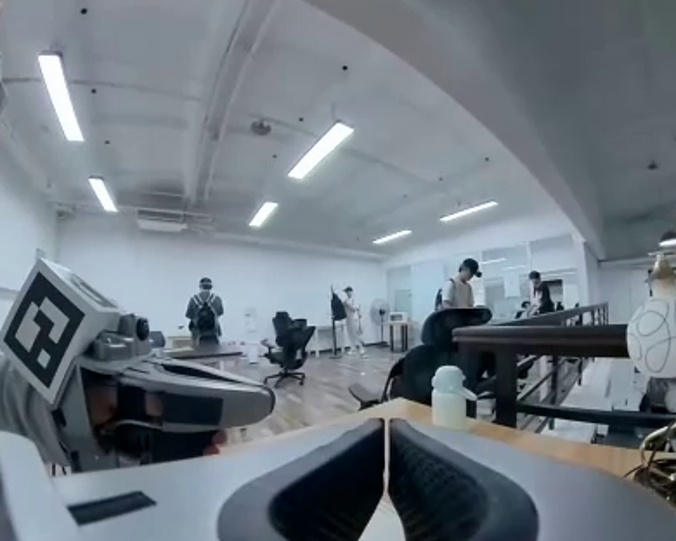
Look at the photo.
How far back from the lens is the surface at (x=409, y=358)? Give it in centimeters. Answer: Depth: 94 cm.
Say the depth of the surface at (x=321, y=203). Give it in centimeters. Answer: Estimated at 565 cm.
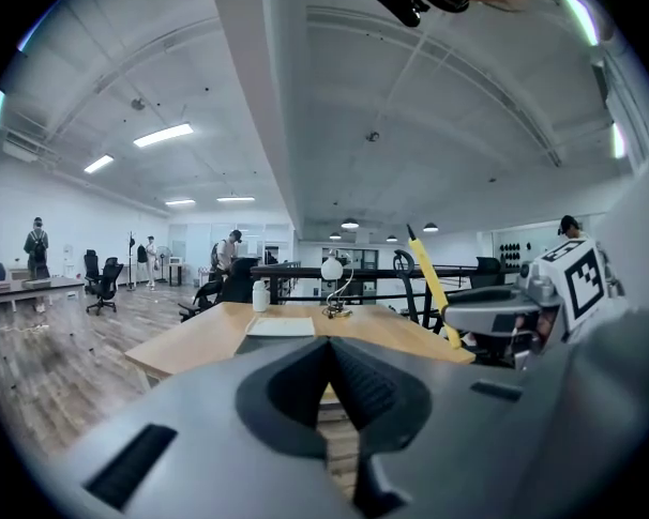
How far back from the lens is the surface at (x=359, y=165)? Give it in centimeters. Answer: Depth: 340 cm.
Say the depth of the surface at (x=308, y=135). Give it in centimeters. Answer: Estimated at 252 cm.
